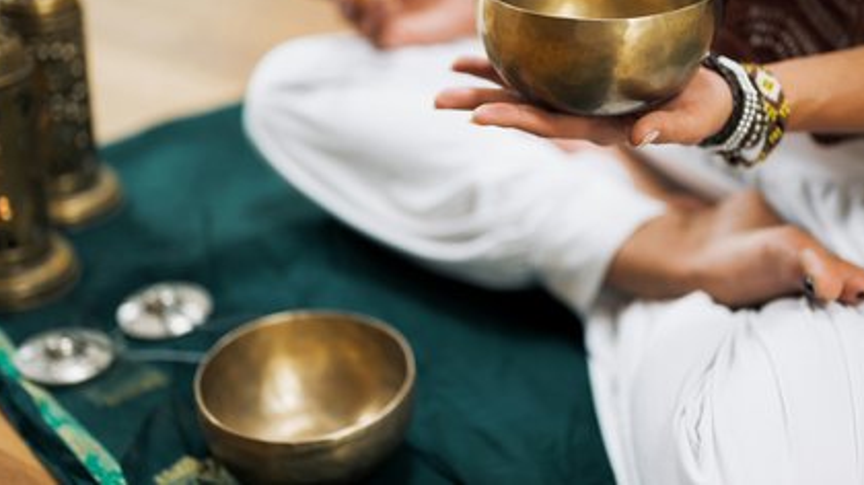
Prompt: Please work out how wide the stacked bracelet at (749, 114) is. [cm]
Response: 5.8 cm

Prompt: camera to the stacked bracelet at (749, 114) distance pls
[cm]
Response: 108.1 cm

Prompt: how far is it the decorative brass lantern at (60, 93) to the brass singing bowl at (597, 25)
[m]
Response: 0.580 m

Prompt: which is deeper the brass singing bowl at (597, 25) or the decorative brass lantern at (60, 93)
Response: the decorative brass lantern

